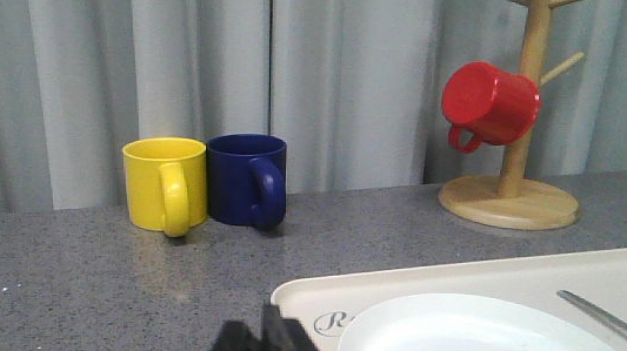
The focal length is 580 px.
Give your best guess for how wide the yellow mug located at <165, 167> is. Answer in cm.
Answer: Around 8.4 cm across.
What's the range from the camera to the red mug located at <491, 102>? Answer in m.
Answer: Close to 0.552 m.
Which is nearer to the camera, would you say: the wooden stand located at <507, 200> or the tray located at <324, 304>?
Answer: The closer one is the tray.
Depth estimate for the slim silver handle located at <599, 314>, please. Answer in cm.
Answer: Depth: 45.5 cm.
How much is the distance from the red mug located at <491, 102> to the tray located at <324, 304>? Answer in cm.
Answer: Estimated: 25.9 cm.
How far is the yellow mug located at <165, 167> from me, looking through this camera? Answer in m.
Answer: Its depth is about 0.579 m.
